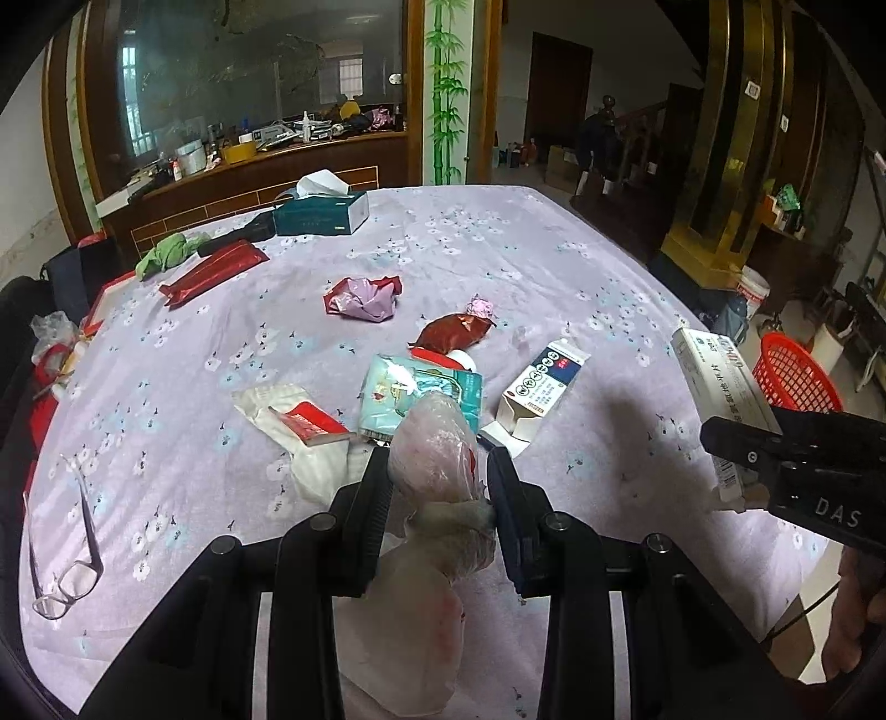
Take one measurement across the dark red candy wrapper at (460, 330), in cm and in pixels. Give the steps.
Actual size ≈ 7.4 cm
Edge pixels: (413, 343), (492, 323)
Apparent size = √((492 − 413)² + (343 − 323)²) = 81 px
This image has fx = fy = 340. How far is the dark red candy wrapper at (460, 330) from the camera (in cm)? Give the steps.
Depth = focal length × actual size / apparent size = 340 × 7.4 / 81 = 31.1 cm
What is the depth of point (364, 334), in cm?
33.0
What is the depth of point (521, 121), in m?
3.692
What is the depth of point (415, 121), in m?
0.885
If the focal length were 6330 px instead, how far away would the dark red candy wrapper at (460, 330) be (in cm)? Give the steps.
Depth = focal length × actual size / apparent size = 6330 × 7.4 / 81 = 578.3 cm
